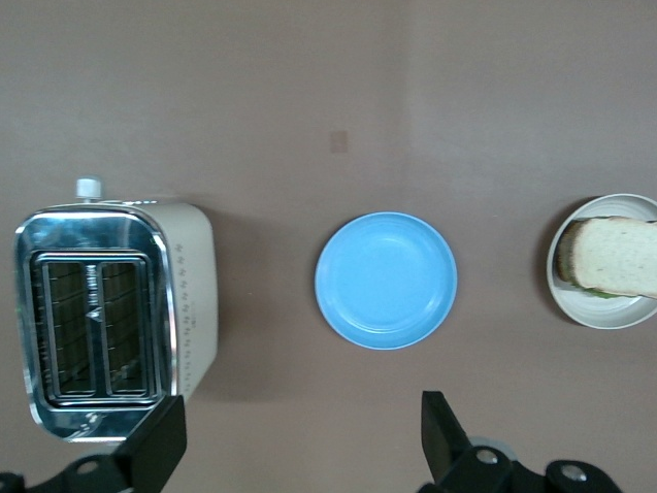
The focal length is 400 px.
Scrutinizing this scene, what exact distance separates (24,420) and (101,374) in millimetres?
326

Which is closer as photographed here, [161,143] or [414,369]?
[161,143]

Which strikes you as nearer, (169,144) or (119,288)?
(119,288)

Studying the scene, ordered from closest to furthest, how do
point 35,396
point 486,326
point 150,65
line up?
point 35,396 → point 150,65 → point 486,326

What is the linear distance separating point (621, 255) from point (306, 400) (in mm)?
489

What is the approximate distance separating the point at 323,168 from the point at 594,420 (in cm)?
58.1

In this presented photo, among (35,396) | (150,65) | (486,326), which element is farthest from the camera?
(486,326)

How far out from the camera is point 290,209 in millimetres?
568

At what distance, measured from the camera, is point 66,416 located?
408 millimetres

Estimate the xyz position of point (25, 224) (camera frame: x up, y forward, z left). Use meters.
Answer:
(0.021, 0.383, 0.292)

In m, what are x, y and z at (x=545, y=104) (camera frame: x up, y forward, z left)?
(0.199, 0.558, -0.305)

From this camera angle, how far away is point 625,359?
0.612 m

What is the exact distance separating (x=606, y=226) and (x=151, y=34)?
0.664 metres

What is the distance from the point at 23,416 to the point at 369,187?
2.033 feet

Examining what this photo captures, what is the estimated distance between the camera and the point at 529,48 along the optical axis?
54.7 centimetres

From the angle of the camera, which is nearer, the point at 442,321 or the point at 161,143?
the point at 161,143

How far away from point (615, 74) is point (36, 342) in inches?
30.91

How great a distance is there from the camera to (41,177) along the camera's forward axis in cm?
55.4

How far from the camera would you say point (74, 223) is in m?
0.381

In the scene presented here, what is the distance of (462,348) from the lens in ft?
1.975

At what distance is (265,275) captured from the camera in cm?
58.0

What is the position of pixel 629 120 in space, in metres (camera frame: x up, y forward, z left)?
(0.180, 0.564, -0.429)

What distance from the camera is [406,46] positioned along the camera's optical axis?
54.3cm
